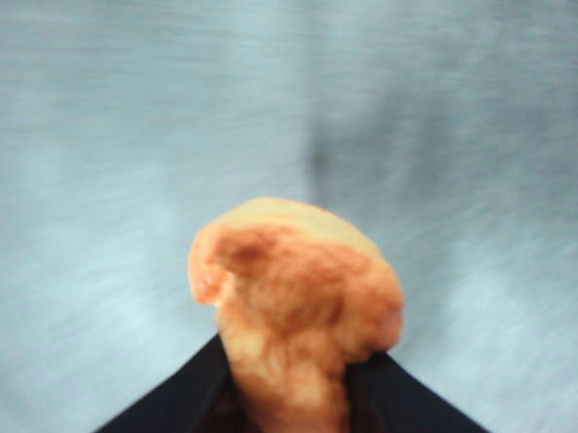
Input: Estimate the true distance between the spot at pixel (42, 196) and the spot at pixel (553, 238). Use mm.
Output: Close to 205 mm.
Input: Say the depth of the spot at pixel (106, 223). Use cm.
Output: Around 19.2 cm.
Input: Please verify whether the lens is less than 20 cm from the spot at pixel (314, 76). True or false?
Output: true
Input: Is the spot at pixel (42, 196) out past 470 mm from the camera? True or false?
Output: false
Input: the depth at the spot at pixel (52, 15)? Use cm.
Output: I'd estimate 17.5 cm.
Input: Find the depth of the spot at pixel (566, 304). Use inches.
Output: 5.9 in or so.
